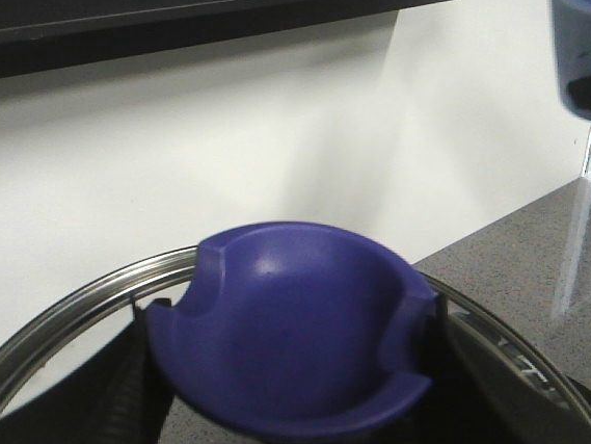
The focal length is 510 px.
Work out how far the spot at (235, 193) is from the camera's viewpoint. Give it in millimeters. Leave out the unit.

427

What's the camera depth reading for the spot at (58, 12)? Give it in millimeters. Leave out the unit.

254

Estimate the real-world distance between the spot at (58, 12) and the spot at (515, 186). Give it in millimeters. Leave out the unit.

594

